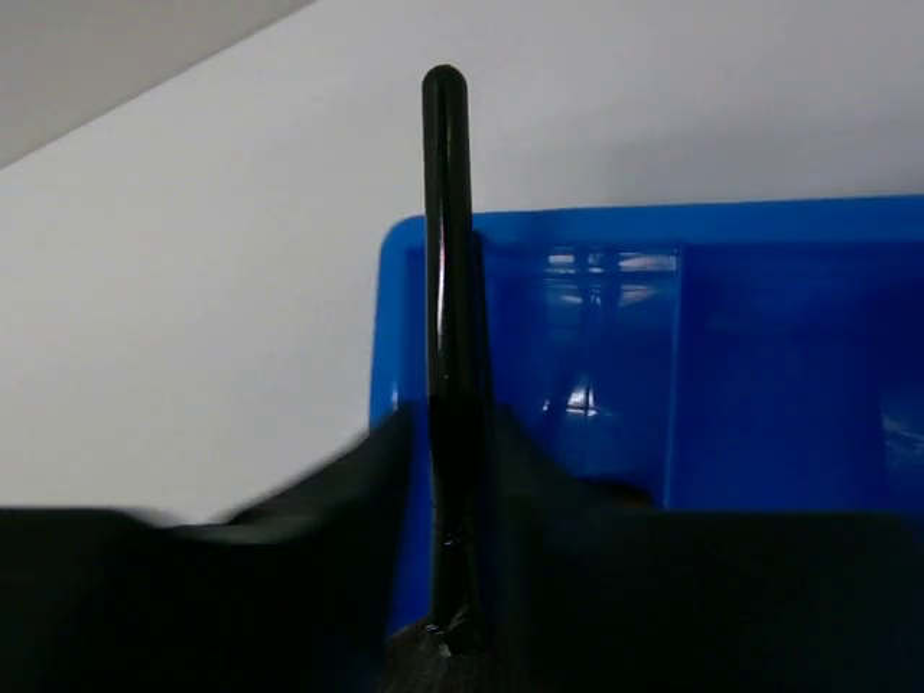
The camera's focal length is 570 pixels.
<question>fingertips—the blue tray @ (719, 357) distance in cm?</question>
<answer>12.4</answer>
